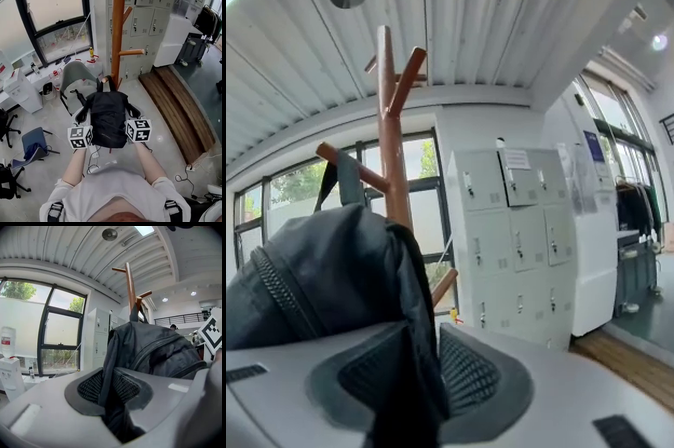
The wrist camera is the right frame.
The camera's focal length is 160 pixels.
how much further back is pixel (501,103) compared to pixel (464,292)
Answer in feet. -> 1.6 feet
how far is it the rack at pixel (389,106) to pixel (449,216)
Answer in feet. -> 5.3 feet
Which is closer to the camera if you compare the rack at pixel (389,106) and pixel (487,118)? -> the rack at pixel (389,106)
